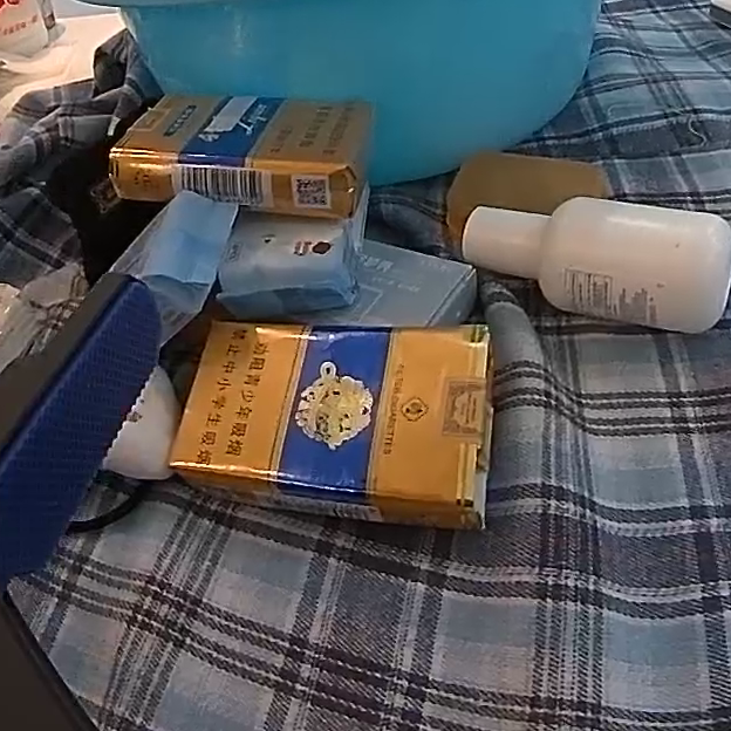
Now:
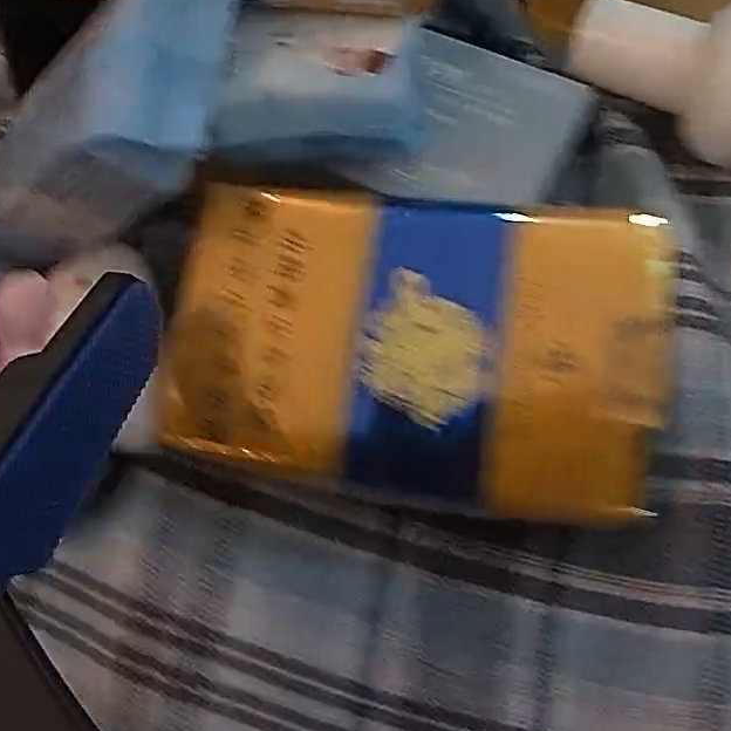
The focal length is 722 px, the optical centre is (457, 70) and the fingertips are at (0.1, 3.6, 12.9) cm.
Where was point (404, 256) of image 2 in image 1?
[330, 356]
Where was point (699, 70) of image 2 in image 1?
[543, 246]
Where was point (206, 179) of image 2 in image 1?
[214, 319]
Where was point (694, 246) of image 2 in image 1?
[543, 360]
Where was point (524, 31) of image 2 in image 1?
[440, 239]
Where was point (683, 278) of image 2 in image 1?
[530, 376]
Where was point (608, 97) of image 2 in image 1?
[490, 274]
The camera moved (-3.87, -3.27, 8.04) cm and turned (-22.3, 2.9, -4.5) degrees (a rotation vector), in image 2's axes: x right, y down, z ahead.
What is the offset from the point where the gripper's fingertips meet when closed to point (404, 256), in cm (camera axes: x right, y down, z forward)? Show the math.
In image 1: (330, 356)
Lens distortion: too large to triangulate
Estimated depth: about 12.1 cm
Right of the camera = (x - centre x) * depth / focal length = (404 - 457) * 12.1 / 722 = -0.9 cm
Down from the camera = (y - centre y) * depth / focal length = (256 - 70) * 12.1 / 722 = 3.1 cm
From the fingertips = (right, down, depth) - fingertips = (-0.9, 3.1, 12.1) - (0.1, 3.6, 12.9) = (-1.0, -0.5, -0.8) cm
Would the fingertips close on that exact spot? yes
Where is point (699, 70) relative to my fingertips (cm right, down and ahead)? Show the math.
In image 1: (543, 246)
Lens distortion: small
Without the rotation = (543, 246) rotated by (22.3, -2.9, 4.5) degrees = (502, -34)
Disparity in x = 502 - 699 = -197 px
Pixels from centre = 502 - 457 = 45 px
Depth = (focal length * move right - pixels from centre * move ahead) / disparity = (722 * (-3.87) - 45 * 8.04) / (-197) = (-2794.14 - 361.8) / (-197) = -3155.94 / (-197) = 16.0 cm
Right of the camera: about 5.6 cm
Down from the camera: about 0.0 cm
From the fingertips = (right, down, depth) - fingertips = (5.6, 0.0, 16.0) - (0.1, 3.6, 12.9) = (5.5, -3.6, 3.1) cm
Would the fingertips close on that exact spot? no
